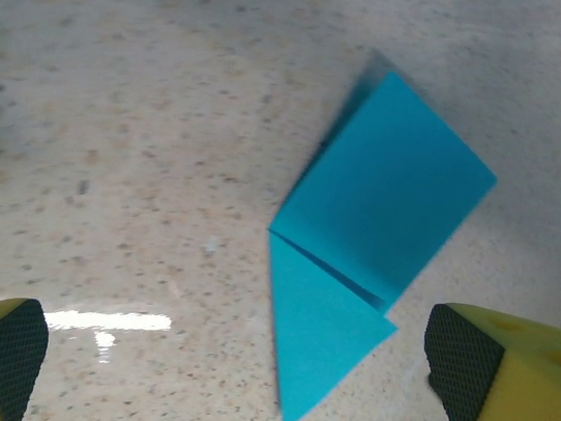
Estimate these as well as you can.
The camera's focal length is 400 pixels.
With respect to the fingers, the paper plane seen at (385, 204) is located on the right.
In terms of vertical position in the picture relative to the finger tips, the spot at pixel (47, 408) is further down.
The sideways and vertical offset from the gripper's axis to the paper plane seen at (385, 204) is 0.080 m right and 0.041 m down.
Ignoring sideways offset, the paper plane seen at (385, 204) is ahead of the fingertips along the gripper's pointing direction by 0.117 m.
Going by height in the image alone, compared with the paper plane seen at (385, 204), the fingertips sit lower.
